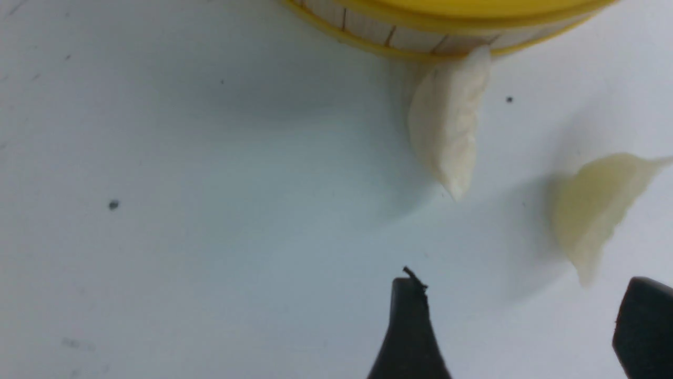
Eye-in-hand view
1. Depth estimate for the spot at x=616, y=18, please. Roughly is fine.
approximately 21 cm
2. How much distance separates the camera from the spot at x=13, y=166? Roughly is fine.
approximately 21 cm
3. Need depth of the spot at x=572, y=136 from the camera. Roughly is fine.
approximately 21 cm
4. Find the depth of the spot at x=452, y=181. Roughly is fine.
approximately 20 cm
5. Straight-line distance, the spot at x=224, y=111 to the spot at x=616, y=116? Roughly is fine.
approximately 18 cm
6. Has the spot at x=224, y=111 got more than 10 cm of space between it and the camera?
yes
